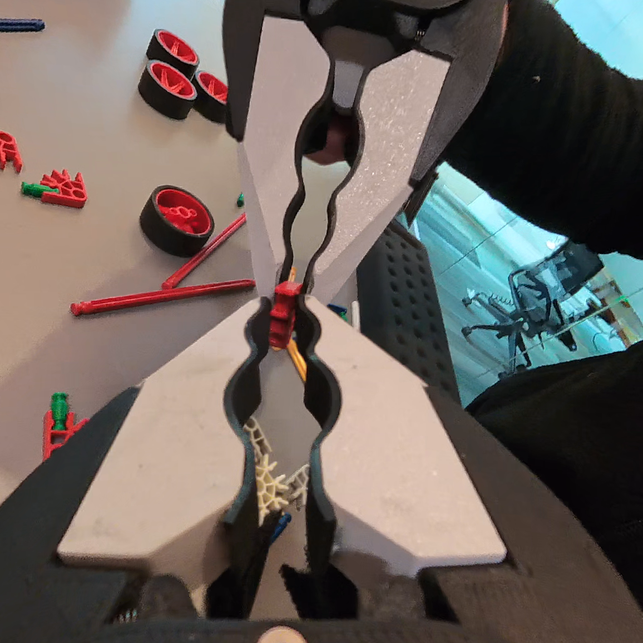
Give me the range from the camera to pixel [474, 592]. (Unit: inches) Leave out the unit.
2.3
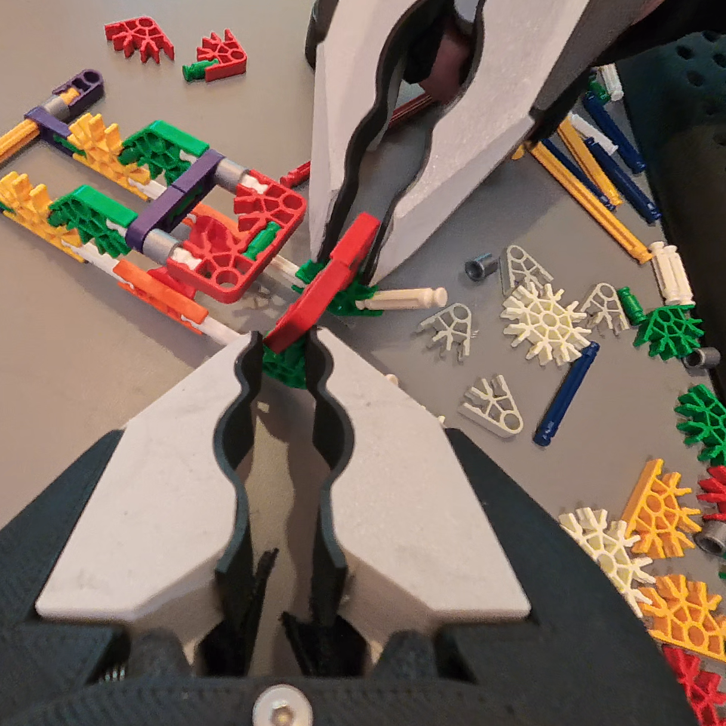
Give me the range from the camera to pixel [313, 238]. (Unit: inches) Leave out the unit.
6.4
